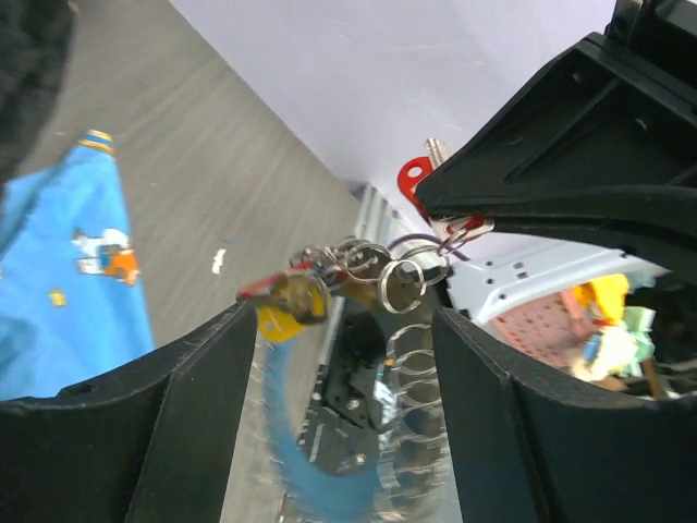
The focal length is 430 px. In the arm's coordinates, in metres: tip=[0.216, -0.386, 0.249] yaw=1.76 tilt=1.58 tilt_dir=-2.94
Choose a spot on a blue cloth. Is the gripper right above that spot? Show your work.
Blue cloth: at (73, 311)
Spot straight below the gripper: (90, 451)
Offset right in the picture ≈ -0.049 m
Offset up in the picture ≈ 0.072 m
Picture right, in the arm's axes = (cos(yaw), sin(yaw)) = (cos(1.76), sin(1.76)) = (-0.188, 0.982)
Picture up, in the arm's axes = (-sin(yaw), cos(yaw)) = (-0.982, -0.188)
Move = offset right × picture right + offset up × picture up = -0.049 × (-0.188, 0.982) + 0.072 × (-0.982, -0.188) = (-0.061, -0.062) m
Target = tip + move = (0.216, -0.386) + (-0.061, -0.062) = (0.155, -0.448) m
Length of the move = √((-0.061)² + (-0.062)²) = 0.087 m
Lined up (within 0.02 m)? 0.087 ≥ 0.02, so no
